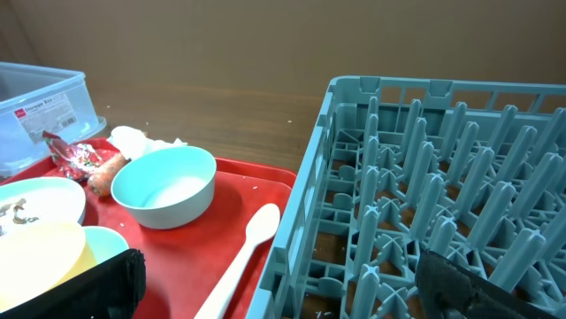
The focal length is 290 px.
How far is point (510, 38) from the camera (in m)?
0.460
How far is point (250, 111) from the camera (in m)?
0.575
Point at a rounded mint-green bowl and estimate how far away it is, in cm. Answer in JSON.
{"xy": [162, 189], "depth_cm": 37.9}
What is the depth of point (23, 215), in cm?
34.1
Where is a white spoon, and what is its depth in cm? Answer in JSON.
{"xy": [262, 226], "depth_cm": 30.8}
